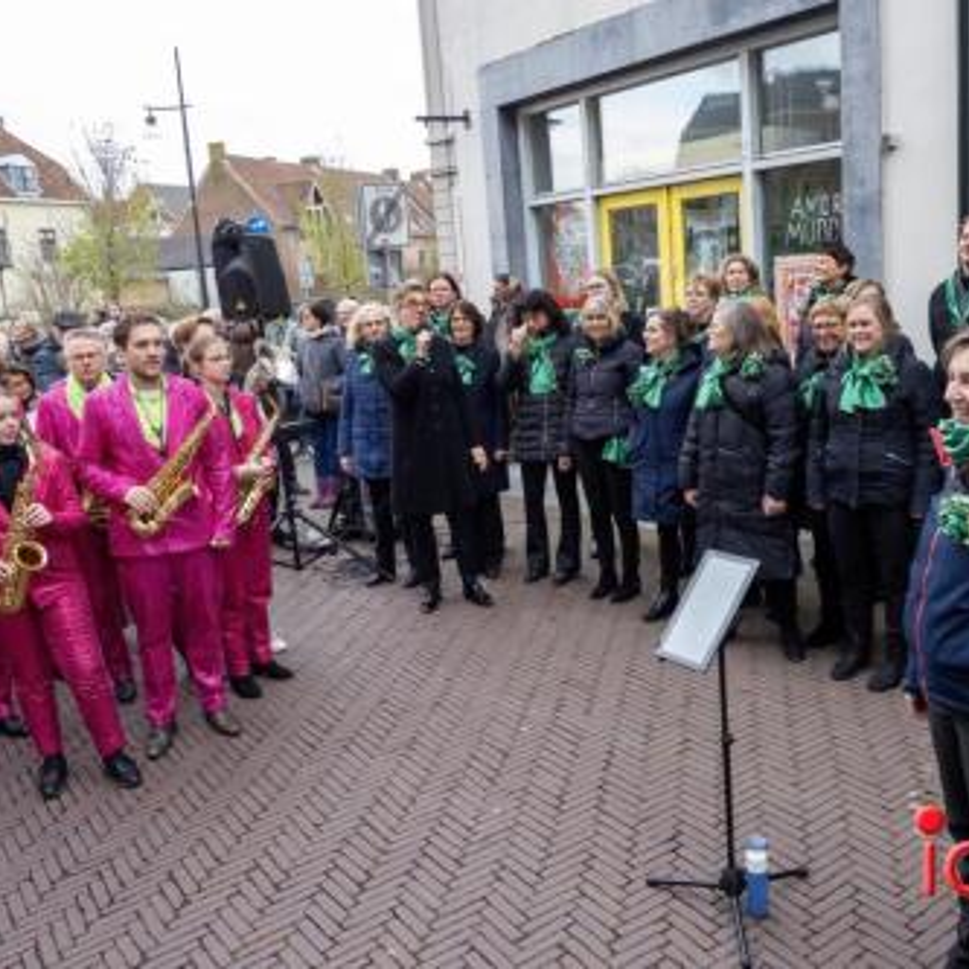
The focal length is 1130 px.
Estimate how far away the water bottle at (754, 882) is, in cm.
370.9
